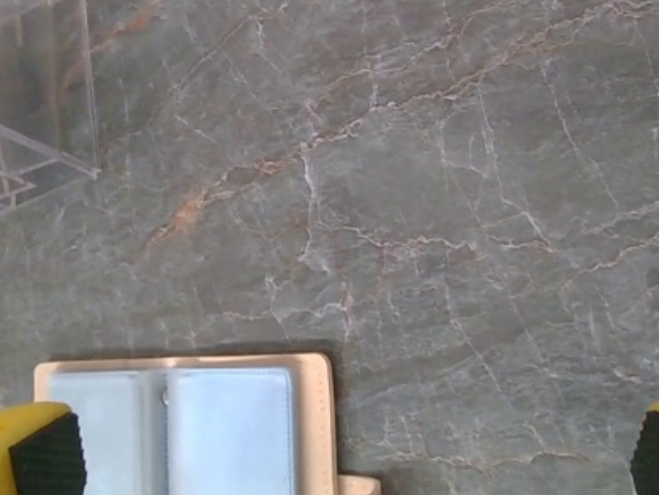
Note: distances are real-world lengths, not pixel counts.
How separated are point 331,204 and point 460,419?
0.086m

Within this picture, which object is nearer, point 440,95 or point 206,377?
point 440,95

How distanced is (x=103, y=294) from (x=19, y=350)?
64 millimetres

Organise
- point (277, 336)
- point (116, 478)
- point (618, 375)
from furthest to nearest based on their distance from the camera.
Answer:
point (116, 478), point (277, 336), point (618, 375)

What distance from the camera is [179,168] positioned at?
267 millimetres

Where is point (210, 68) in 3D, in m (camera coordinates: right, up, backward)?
(-0.051, 0.076, -0.261)

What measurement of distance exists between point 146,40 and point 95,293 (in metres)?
0.118

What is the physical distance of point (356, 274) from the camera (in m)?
0.220

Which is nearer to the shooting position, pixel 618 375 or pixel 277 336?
pixel 618 375

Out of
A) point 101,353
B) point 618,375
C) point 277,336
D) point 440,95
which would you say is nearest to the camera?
point 618,375

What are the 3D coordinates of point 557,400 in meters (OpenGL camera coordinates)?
(0.068, -0.045, -0.184)

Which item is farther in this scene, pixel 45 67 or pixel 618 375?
pixel 45 67

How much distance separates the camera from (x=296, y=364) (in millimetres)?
229

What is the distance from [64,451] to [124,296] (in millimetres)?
193

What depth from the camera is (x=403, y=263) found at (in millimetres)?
211

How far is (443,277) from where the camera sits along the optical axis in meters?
0.204

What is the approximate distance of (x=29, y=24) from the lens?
1.002 ft

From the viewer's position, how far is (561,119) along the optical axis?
0.612 feet

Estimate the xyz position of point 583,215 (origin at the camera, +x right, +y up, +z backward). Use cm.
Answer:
(7.6, 1.0, -18.2)

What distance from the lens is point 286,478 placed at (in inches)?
8.71

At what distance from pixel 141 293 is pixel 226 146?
0.075 meters

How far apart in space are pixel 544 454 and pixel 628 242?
2.65 inches

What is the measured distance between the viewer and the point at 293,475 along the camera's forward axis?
0.222 m
